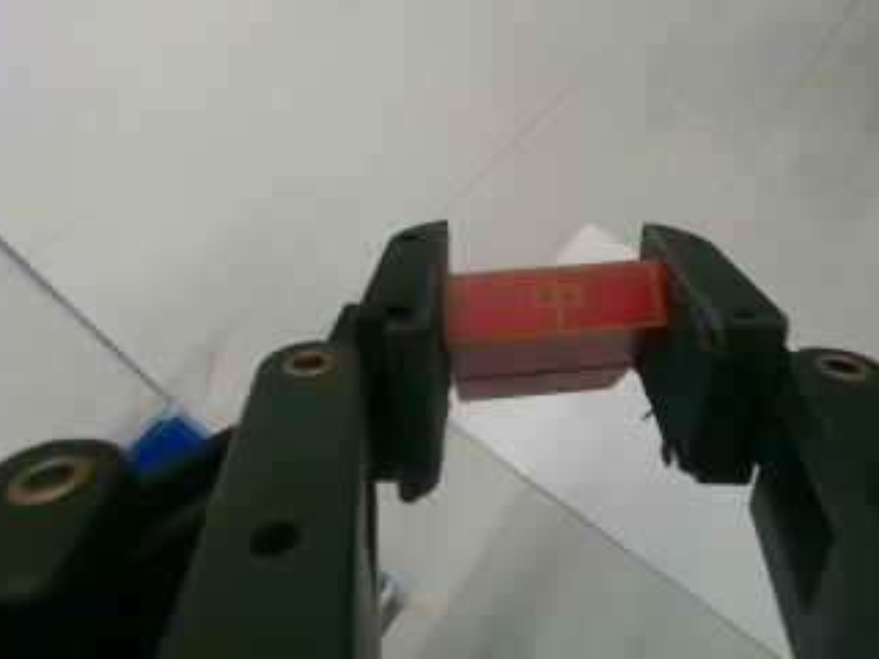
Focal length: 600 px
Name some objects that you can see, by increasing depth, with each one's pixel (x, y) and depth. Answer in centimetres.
blue plastic object: [171, 435]; 17.3 cm
white paper sheet: [597, 454]; 20.3 cm

